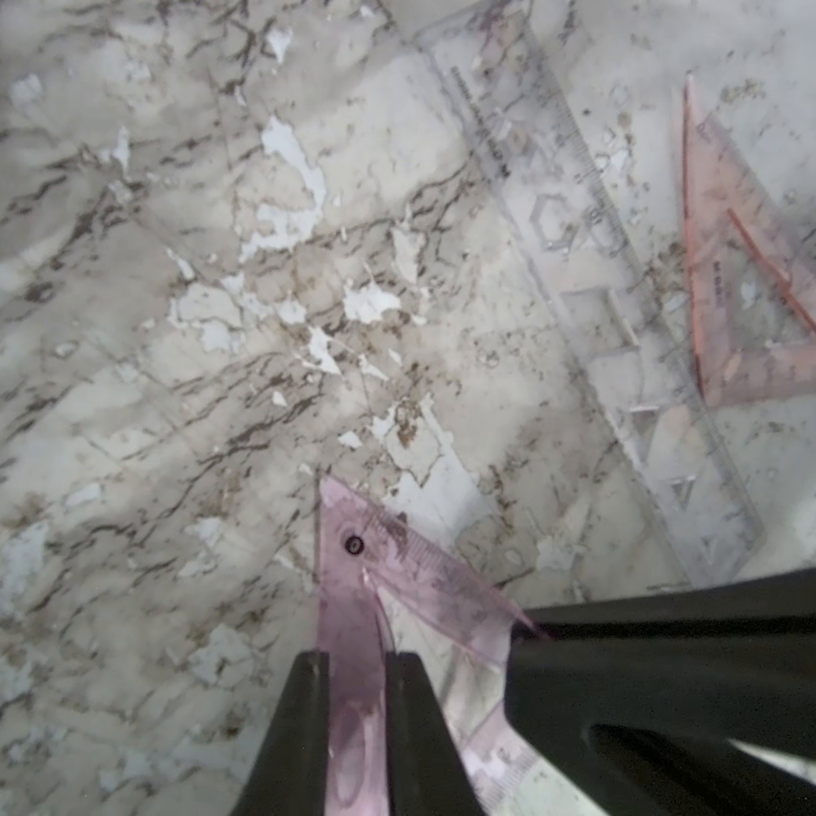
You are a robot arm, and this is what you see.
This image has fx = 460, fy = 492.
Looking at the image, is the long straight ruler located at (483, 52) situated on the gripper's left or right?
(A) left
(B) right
B
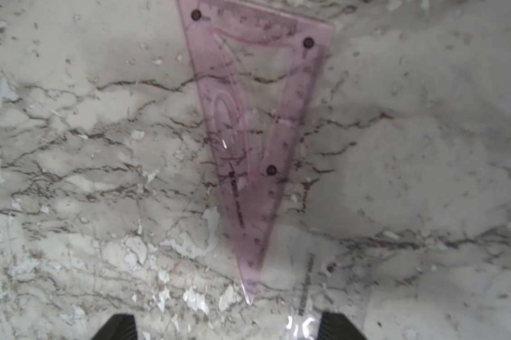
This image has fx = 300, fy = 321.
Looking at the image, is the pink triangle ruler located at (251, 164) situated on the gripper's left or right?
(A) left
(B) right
B
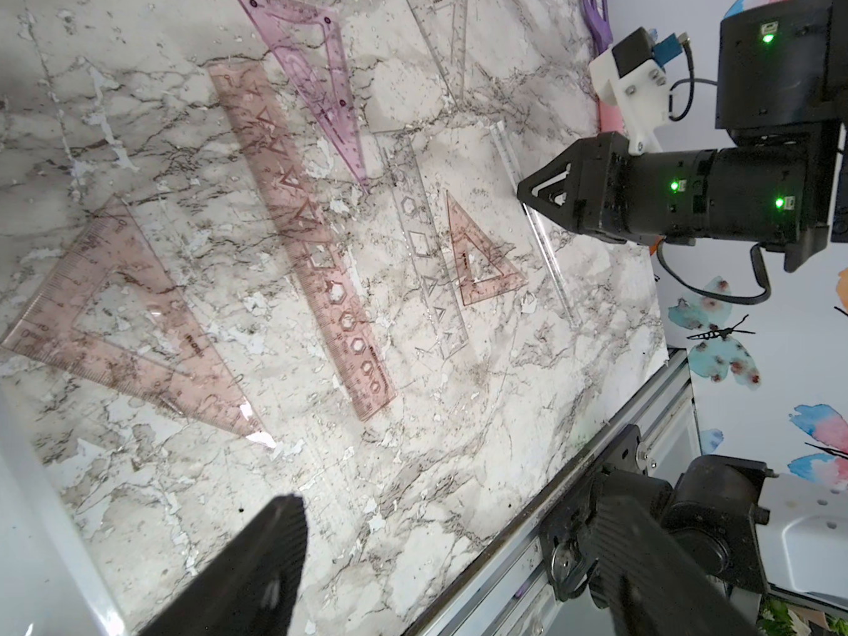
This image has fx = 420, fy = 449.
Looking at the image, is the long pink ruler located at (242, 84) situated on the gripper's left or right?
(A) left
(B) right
A
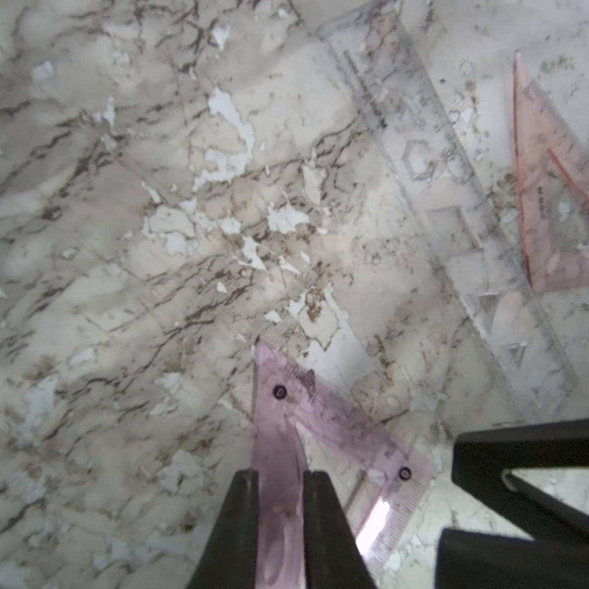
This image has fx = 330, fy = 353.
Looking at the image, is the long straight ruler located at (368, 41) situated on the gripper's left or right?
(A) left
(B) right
B
